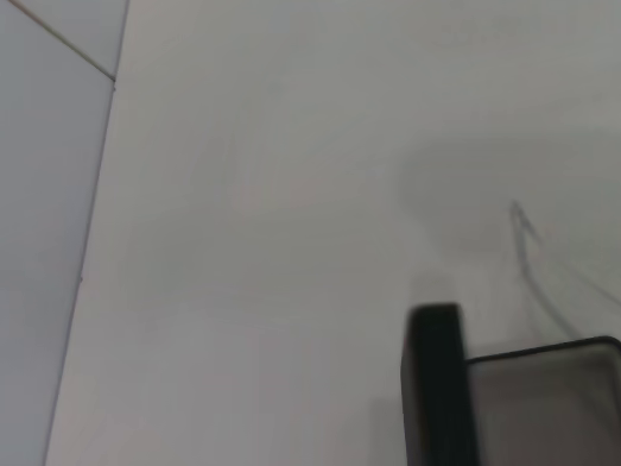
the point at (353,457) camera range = 301 millimeters
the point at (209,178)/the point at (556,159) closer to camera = The point at (556,159)
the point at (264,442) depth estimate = 323 millimeters
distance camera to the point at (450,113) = 342 millimeters
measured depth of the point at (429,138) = 342 millimeters
